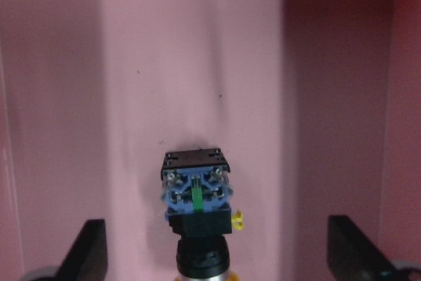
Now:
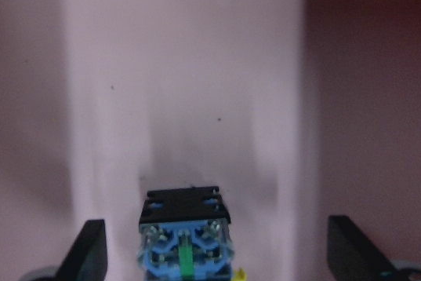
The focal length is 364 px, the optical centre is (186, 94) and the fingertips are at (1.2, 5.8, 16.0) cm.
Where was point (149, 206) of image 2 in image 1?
[168, 160]
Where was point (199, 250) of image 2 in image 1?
[207, 190]
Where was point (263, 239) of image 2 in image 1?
[255, 192]
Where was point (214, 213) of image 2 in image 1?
[218, 162]
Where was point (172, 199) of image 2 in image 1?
[185, 155]
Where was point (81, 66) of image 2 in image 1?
[115, 56]
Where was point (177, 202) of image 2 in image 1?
[189, 158]
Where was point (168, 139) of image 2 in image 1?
[181, 112]
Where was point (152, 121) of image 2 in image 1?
[169, 98]
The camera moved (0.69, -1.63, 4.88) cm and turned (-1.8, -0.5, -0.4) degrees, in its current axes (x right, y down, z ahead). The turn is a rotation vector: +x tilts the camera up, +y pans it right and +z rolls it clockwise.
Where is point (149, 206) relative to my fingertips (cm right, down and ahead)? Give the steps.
Match in image 1: (168, 160)
Lens distortion: small
Corrected for the turn = (168, 160) rotated by (1.8, 0.5, 0.4) degrees = (171, 148)
Shift in y = 148 - 206 = -58 px
Pixels from centre = 148 - 94 = 54 px
Depth = (focal length * move down - pixels from centre * move ahead) / shift = (364 * (-1.63) - 54 * 4.88) / (-58) = (-593.32 - 263.52) / (-58) = -856.84 / (-58) = 14.8 cm
Right of the camera = (x - centre x) * depth / focal length = (149 - 186) * 14.8 / 364 = -1.5 cm
Down from the camera = (y - centre y) * depth / focal length = (206 - 94) * 14.8 / 364 = 4.6 cm
Offset = (right, down, depth) - fingertips = (-1.5, 4.6, 14.8) - (1.2, 5.8, 16.0) = (-2.7, -1.2, -1.2) cm
Is that point where the fingertips would close? maybe
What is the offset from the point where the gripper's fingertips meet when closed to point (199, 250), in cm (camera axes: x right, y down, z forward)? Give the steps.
Match in image 1: (207, 190)
Lens distortion: small
Corrected for the turn = (207, 190) rotated by (1.8, 0.5, 0.4) degrees = (209, 178)
Shift in y = 178 - 250 = -72 px
Pixels from centre = 178 - 94 = 84 px
Depth = (focal length * move down - pixels from centre * move ahead) / shift = (364 * (-1.63) - 84 * 4.88) / (-72) = (-593.32 - 409.92) / (-72) = -1003.24 / (-72) = 13.9 cm
Right of the camera = (x - centre x) * depth / focal length = (199 - 186) * 13.9 / 364 = 0.5 cm
Down from the camera = (y - centre y) * depth / focal length = (250 - 94) * 13.9 / 364 = 6.0 cm
Offset = (right, down, depth) - fingertips = (0.5, 6.0, 13.9) - (1.2, 5.8, 16.0) = (-0.7, 0.2, -2.1) cm
Is that point where the fingertips would close? yes
